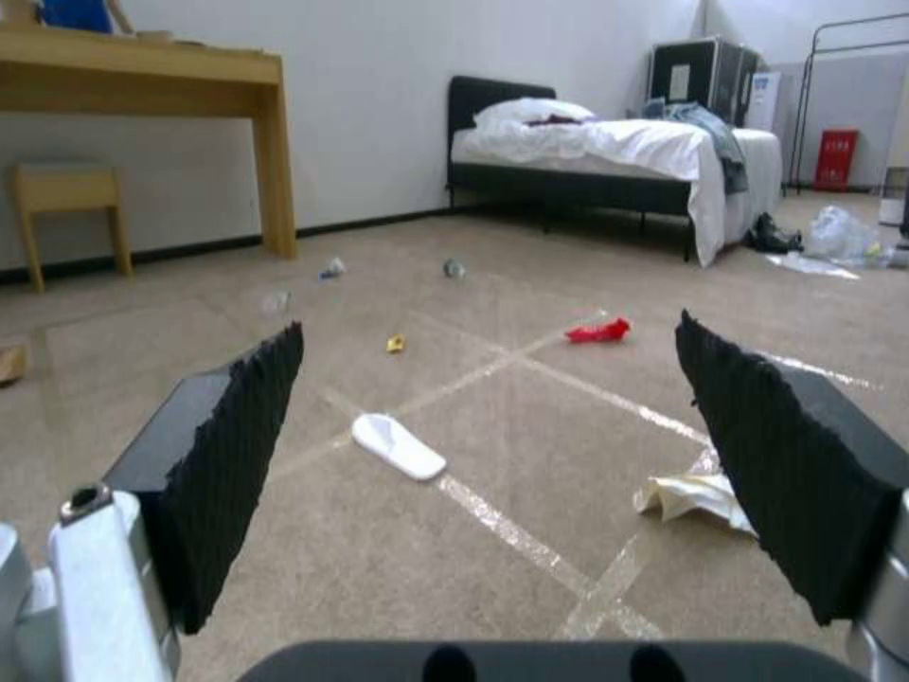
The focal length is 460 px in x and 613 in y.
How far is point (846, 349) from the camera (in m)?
1.540
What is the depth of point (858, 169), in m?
5.566
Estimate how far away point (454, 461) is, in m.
1.011
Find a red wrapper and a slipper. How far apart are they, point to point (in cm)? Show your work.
Red wrapper: pixel (598, 331), depth ≈ 158.7 cm
Slipper: pixel (397, 444), depth ≈ 104.9 cm
Gap across the image ≈ 65.8 cm
Depth gap = 158.7 - 104.9 = 53.8 cm
Straight-line distance = sqrt(gap across the image^2 + depth gap^2) = sqrt(65.8^2 + 53.8^2) = 85.0 cm
